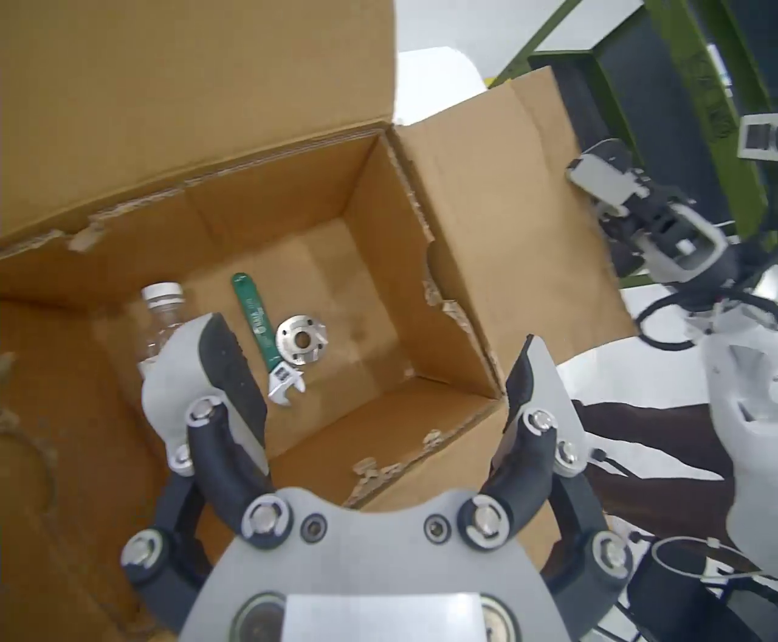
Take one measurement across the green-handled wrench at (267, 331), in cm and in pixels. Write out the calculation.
Real size ≈ 12.8 cm
Edge pixels: (249, 276), (286, 389)
Apparent size = sqrt((286 - 249)^2 + (389 - 276)^2) = 119 px
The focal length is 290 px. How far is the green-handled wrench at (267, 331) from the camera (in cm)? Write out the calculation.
Depth = focal length * real size / apparent size = 290 * 12.8 / 119 = 31.2 cm
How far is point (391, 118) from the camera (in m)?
0.204
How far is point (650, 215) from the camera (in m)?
0.193
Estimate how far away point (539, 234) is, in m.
0.231
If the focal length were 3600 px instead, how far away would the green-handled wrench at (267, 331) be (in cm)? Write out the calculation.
Depth = focal length * real size / apparent size = 3600 * 12.8 / 119 = 387.2 cm
